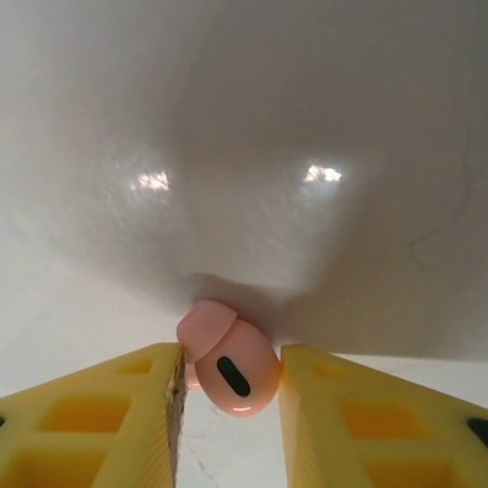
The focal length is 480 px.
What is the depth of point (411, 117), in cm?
6.2
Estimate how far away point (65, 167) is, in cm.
8.2
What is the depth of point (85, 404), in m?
0.07
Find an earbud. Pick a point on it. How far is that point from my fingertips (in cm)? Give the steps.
Where the fingertips would meet: pixel (232, 366), depth ≈ 9.4 cm
Earbud: pixel (234, 362), depth ≈ 8.5 cm
Forward = object depth − fingertip depth = 8.5 − 9.4 = -0.9 cm
Right of the fingertips ≈ 0.0 cm
Down from the fingertips ≈ -0.4 cm
Total distance = √(forward² + right² + down²) = √((-0.9)² + 0.0² + (-0.4)²) = 1.0 cm
